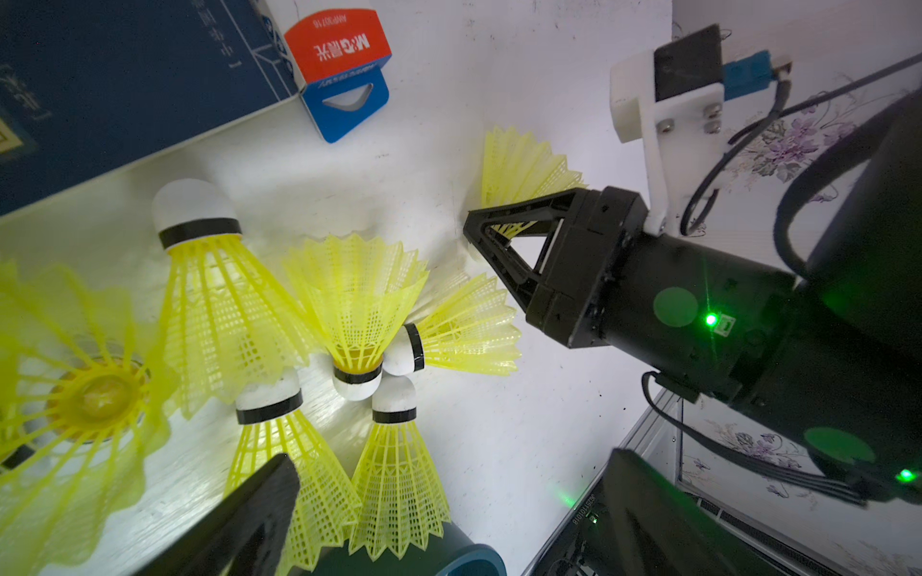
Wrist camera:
Q: how far are the fingertips from the dark blue book seen at (99, 74)?
0.169 meters
Forward gap along the gripper's axis between gripper tips and the red-and-blue carton seen at (340, 59)?
0.110 meters
For the fingers to point straight at the red-and-blue carton seen at (340, 59), how much horizontal and vertical travel is needed?
Left: 0.052 meters / up: 0.107 meters
